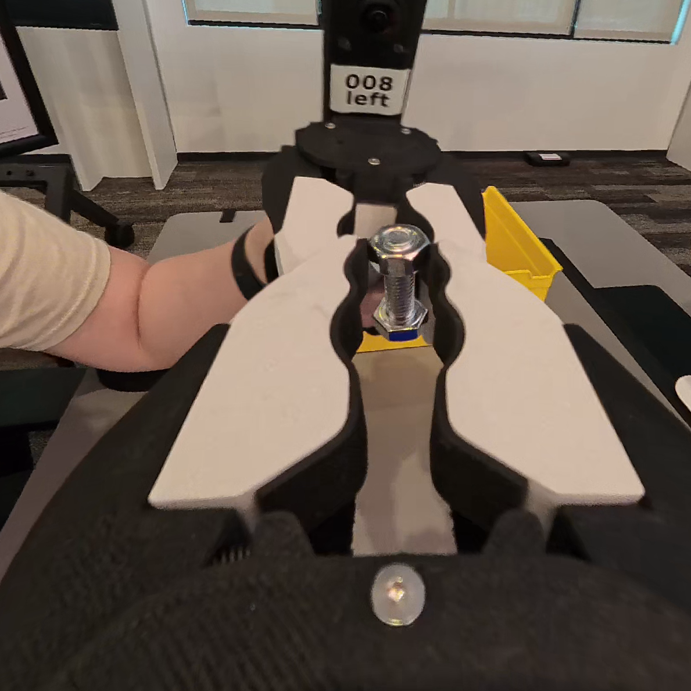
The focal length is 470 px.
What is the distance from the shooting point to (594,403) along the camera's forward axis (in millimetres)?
75

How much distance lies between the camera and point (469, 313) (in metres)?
0.096

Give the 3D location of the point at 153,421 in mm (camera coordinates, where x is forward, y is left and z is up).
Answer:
(82, 29, -10)

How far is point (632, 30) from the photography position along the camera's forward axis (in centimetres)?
244.7

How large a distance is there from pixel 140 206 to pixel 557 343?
2.643m

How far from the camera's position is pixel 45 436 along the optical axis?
2.495 ft

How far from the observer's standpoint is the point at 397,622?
2.22 inches

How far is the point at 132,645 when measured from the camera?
0.181ft

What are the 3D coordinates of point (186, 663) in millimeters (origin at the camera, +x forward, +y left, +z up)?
(54, 14, -29)

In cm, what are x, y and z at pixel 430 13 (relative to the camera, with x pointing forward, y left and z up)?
(238.0, -49.8, 194.1)

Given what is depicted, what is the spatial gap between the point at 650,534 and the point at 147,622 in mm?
59

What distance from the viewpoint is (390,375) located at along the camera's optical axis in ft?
1.621

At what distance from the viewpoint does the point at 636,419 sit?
72mm

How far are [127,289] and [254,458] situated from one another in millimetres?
387

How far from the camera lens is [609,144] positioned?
286.4cm

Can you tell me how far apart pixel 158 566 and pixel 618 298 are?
646 mm
